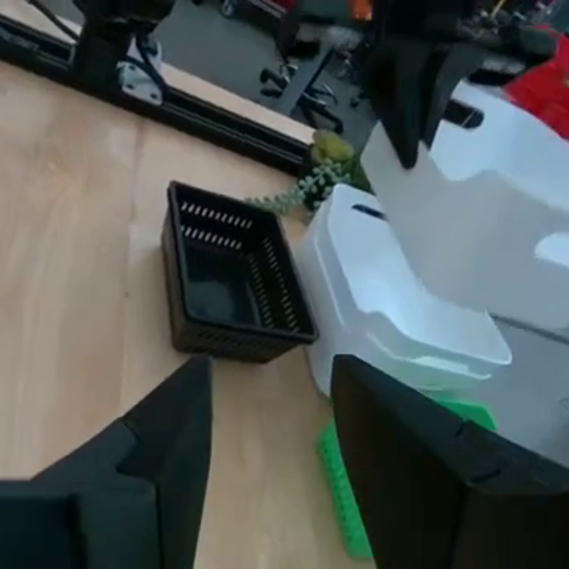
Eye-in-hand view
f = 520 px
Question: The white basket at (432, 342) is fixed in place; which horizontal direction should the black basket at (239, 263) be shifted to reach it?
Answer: right

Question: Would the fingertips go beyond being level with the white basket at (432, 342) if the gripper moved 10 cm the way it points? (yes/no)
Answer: no

